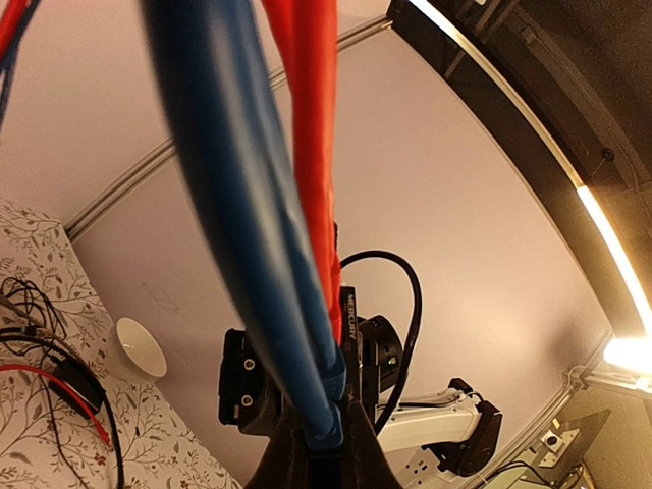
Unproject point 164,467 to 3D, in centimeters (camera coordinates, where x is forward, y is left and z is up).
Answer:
(40.7, 23.8, -34.1)

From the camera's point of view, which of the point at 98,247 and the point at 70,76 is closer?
the point at 70,76

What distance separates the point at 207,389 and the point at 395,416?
44.7 cm

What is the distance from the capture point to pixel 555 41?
1.62 m

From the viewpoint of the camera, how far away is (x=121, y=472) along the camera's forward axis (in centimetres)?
31.5

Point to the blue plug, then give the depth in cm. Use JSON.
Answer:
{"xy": [323, 433], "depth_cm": 6.8}

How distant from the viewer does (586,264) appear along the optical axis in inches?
85.36

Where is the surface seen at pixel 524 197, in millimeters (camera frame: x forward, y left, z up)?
(762, -502, 106)

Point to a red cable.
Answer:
(311,122)

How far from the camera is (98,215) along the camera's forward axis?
0.66 metres

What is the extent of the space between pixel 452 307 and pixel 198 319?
1.748 ft

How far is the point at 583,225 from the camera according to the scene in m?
2.10

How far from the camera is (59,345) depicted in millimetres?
376

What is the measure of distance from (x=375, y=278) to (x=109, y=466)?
1.883ft

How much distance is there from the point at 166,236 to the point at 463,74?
7.944 ft

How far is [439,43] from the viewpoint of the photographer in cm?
229.3

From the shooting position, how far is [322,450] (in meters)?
0.07

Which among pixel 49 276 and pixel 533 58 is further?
pixel 533 58

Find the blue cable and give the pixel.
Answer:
(235,204)

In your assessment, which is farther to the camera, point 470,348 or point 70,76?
point 470,348
